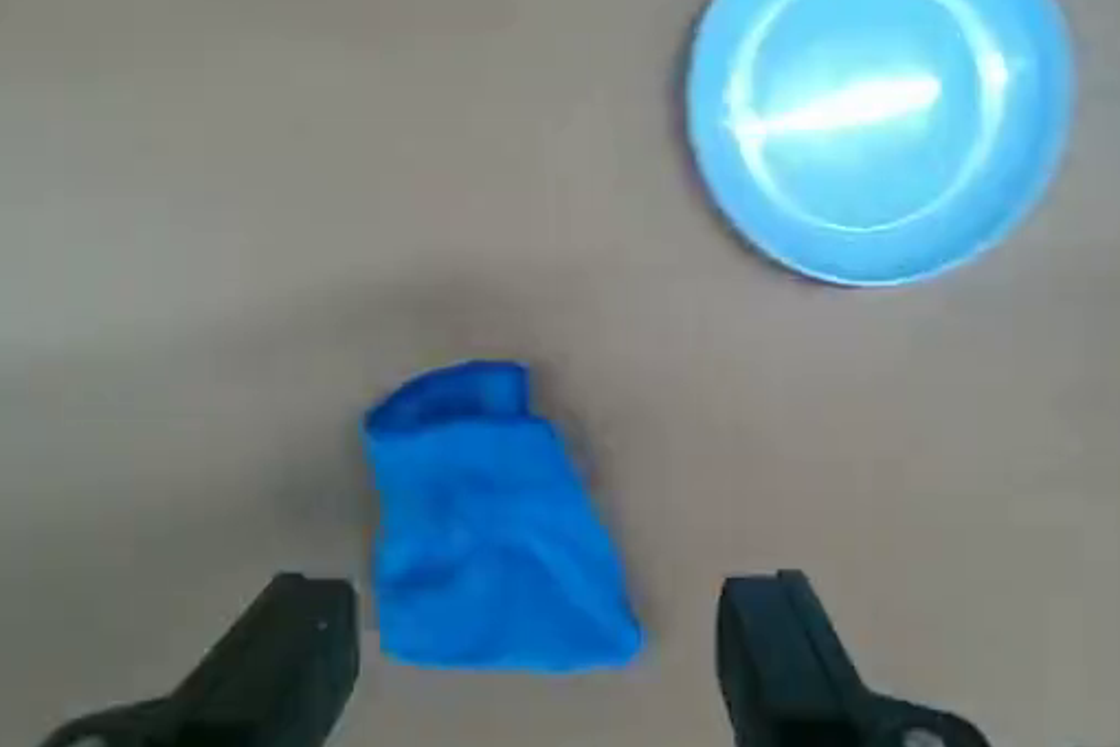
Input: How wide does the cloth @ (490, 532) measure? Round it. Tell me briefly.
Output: Measured across, the cloth @ (490, 532) comes to 0.12 m.
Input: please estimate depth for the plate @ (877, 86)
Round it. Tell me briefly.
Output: Relative to the camera, the plate @ (877, 86) sits at a depth of 0.46 m.
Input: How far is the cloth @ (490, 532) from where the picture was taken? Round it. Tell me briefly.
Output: From the viewpoint of this photo, the cloth @ (490, 532) is 0.45 m away.
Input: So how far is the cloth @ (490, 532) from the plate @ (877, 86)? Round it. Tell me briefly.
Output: The plate @ (877, 86) lies at a distance from the cloth @ (490, 532) of about 0.32 m.
